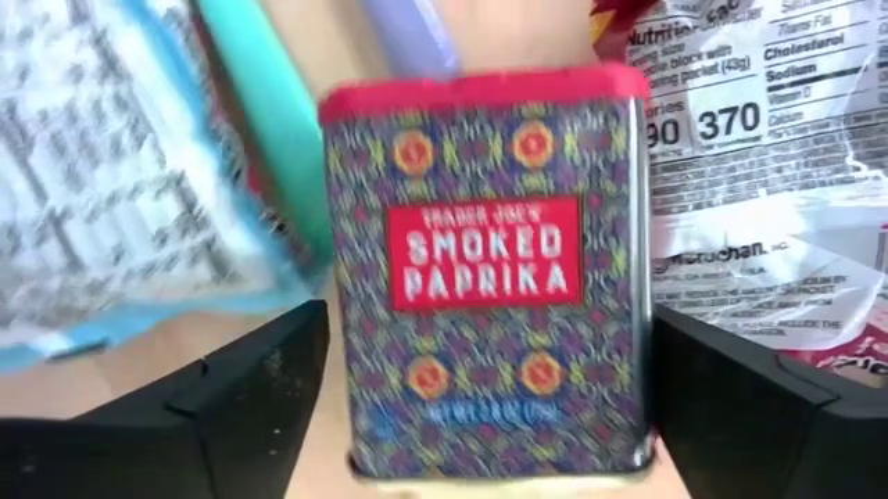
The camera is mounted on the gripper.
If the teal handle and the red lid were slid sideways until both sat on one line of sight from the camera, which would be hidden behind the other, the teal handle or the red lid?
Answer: the teal handle
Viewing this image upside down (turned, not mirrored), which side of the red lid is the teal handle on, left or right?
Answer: right
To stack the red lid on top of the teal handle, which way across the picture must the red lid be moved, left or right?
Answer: left
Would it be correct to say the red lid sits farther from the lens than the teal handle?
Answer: no
